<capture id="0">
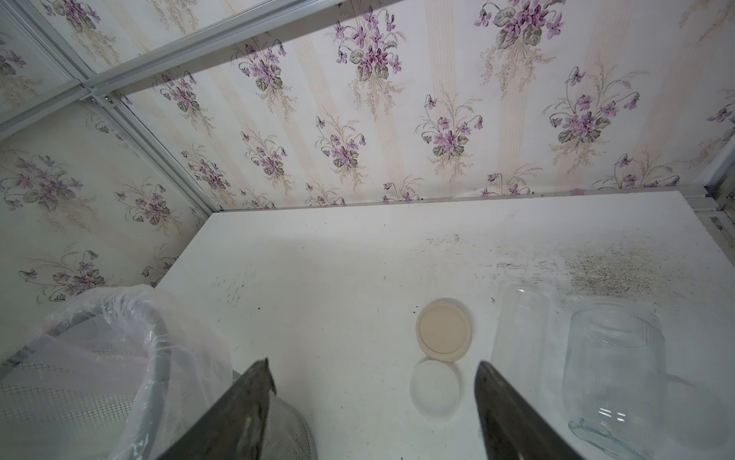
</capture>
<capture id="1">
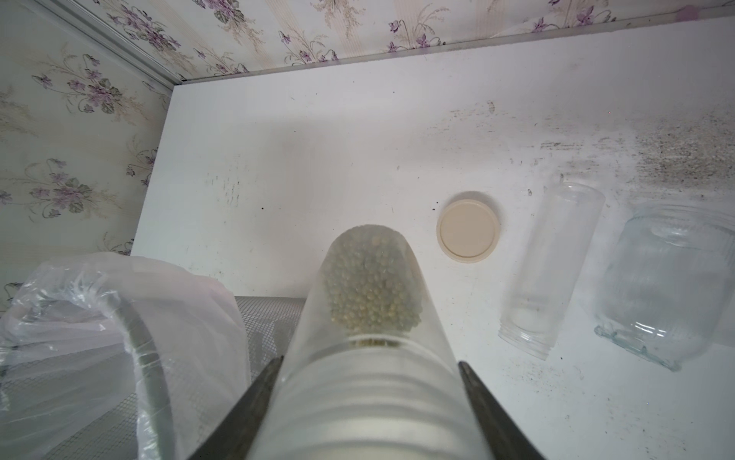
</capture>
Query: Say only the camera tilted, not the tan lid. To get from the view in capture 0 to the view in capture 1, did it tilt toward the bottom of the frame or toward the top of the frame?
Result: toward the bottom of the frame
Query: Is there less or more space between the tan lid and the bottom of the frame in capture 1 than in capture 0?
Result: more
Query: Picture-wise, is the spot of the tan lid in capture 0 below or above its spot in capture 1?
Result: below
